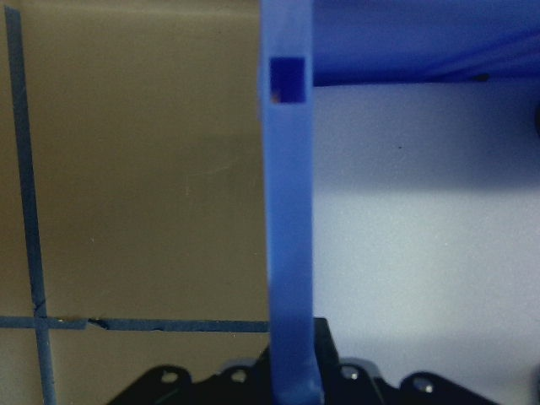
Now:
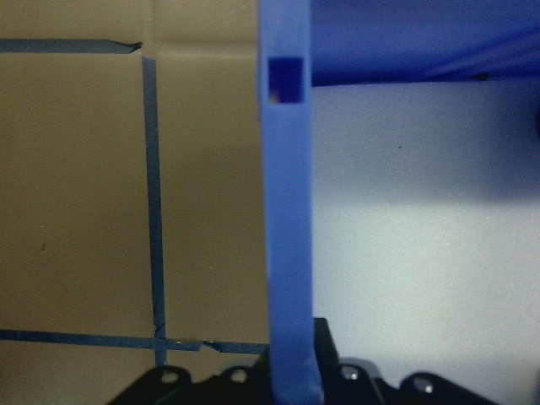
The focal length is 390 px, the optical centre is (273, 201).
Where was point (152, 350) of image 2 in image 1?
[32, 330]
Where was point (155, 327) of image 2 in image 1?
[35, 306]
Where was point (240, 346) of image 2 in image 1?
[127, 323]
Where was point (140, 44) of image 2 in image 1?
out of view
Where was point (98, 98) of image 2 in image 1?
out of view
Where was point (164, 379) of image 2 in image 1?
on the gripper
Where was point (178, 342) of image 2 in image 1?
[60, 321]
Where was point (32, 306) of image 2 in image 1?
out of view
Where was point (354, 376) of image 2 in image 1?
on the gripper
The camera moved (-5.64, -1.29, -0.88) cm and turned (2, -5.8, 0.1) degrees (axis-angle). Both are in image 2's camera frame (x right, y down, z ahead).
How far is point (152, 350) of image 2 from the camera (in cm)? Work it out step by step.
In image 1: (32, 330)
Lens distortion: small
With the camera's turn undone = (32, 330) rotated by (-2, 5.8, -0.1) degrees = (81, 338)
Disparity in x = 81 - 152 = -71 px
Pixels from centre = 81 - 273 = -192 px
Depth = (focal length × move right - pixels from centre × move ahead) / disparity = (390 × (-5.64) - (-192) × (-0.88)) / (-71) = (-2199.6 - 168.96) / (-71) = -2368.56 / (-71) = 33.4 cm
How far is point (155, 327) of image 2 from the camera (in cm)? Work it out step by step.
In image 1: (35, 306)
Lens distortion: small
With the camera's turn undone = (35, 306) rotated by (-2, 5.8, -0.1) degrees = (84, 315)
Disparity in x = 84 - 155 = -71 px
Pixels from centre = 84 - 273 = -189 px
Depth = (focal length × move right - pixels from centre × move ahead) / disparity = (390 × (-5.64) - (-189) × (-0.88)) / (-71) = (-2199.6 - 166.32) / (-71) = -2365.92 / (-71) = 33.3 cm
